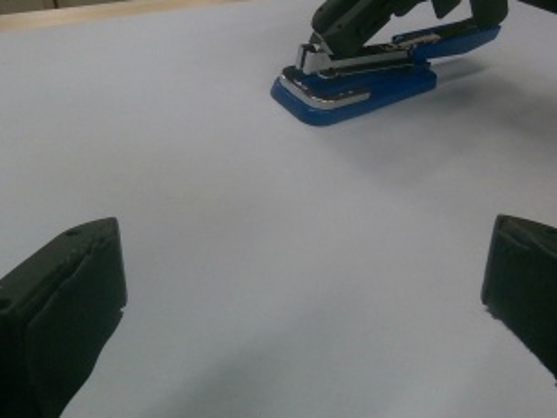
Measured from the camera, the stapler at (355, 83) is 27.5 centimetres away.
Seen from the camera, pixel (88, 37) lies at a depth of 31.4 centimetres.
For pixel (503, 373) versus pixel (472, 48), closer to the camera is pixel (503, 373).
